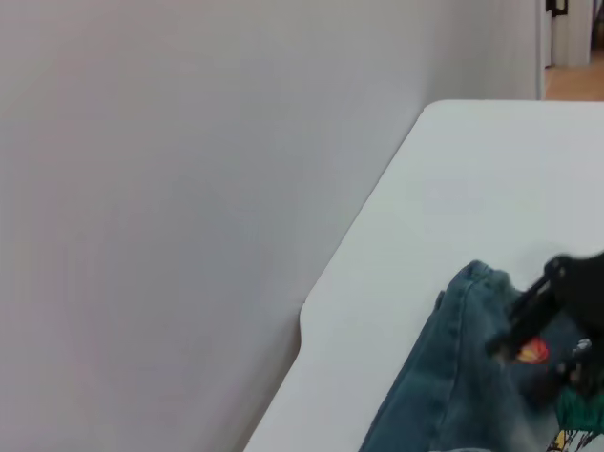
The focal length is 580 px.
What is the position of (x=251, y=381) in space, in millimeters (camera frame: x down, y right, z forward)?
(136, -44, 508)

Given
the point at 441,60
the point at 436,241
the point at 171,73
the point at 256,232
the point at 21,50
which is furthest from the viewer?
the point at 441,60

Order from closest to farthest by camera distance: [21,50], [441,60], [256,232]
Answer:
[21,50], [256,232], [441,60]

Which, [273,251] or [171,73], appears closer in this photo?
[171,73]

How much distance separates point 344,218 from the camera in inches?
24.39

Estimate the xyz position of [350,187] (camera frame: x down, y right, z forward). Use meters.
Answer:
(-0.041, 0.052, 0.623)

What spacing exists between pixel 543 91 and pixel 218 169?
1.342 m

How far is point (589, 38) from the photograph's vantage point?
2180mm

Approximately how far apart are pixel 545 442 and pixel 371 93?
381 millimetres

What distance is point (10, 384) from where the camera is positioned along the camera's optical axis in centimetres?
31.0

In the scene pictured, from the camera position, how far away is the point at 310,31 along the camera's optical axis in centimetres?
50.5

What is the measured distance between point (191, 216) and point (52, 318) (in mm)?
119

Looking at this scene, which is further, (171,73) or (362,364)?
(362,364)

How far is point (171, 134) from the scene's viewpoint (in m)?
0.380

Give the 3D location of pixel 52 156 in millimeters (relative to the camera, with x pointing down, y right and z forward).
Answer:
(-37, -131, 308)

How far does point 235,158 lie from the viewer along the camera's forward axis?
1.447ft

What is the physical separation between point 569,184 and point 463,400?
27.1 cm

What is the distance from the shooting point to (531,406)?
16.62 inches

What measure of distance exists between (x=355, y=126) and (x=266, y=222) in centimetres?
17.8

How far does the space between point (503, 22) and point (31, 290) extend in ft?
3.242

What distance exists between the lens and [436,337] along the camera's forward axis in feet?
1.616

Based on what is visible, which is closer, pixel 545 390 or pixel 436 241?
pixel 545 390

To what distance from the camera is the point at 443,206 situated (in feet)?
2.020
